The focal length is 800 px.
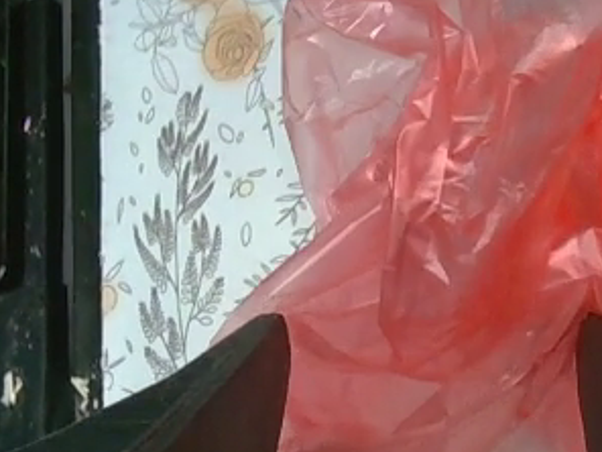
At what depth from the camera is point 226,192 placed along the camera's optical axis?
0.950 ft

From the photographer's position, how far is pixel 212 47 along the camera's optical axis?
1.012ft

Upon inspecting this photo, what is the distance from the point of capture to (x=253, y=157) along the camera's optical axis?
28.8 cm

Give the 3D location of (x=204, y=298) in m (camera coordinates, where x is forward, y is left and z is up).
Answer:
(0.284, 0.032, -0.025)

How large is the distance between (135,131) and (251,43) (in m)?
0.056

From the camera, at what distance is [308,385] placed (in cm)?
16.2

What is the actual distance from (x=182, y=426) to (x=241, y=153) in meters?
0.201

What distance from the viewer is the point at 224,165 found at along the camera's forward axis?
29.3cm

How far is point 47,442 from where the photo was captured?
9.4 centimetres

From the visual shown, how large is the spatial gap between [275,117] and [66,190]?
9.8 centimetres

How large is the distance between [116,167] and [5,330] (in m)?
0.078

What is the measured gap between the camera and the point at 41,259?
33.0cm

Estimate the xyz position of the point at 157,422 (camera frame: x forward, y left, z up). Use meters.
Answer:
(0.097, 0.016, -0.023)

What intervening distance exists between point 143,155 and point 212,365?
0.204 meters

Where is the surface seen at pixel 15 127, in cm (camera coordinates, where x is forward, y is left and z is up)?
(34.6, 11.4, 4.0)

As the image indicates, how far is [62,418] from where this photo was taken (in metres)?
0.312

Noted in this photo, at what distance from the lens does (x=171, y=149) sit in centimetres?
30.6
